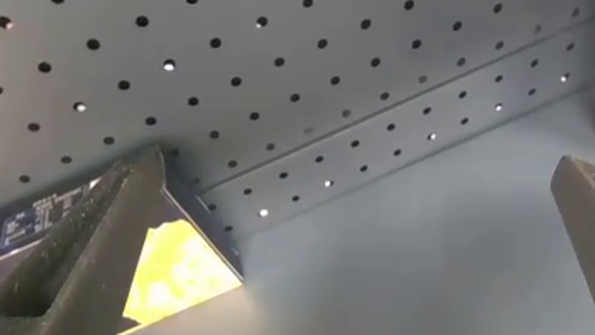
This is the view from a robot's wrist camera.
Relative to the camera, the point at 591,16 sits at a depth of 30.9 centimetres.
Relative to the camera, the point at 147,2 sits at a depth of 23.0 centimetres.
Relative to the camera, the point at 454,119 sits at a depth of 33.2 centimetres.
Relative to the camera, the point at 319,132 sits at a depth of 30.9 centimetres.
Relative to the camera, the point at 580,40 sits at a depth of 31.9 centimetres.
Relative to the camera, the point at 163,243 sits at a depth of 27.5 centimetres.
